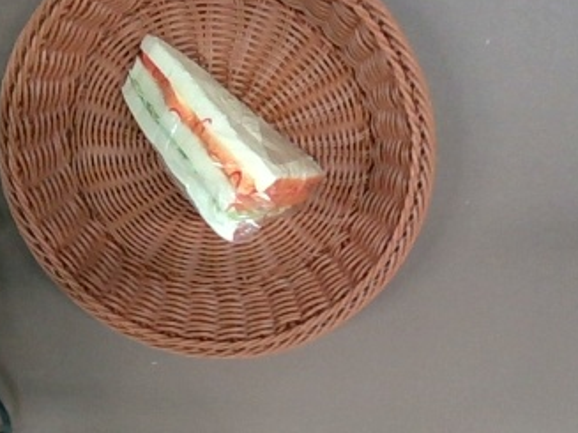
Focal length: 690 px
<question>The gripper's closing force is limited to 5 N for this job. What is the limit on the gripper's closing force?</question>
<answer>5 N</answer>
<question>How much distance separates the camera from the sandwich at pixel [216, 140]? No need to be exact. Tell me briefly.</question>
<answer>Estimated at 16 in.</answer>
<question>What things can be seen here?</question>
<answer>A wrapped sandwich, a round basket, a grey surface</answer>
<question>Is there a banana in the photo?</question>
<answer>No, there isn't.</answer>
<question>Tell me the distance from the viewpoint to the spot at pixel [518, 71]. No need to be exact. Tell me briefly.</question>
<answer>About 20 in from the camera.</answer>
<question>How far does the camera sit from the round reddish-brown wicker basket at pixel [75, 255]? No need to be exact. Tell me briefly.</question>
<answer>About 19 in.</answer>
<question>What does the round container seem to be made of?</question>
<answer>It seems to be made of woven wicker.</answer>
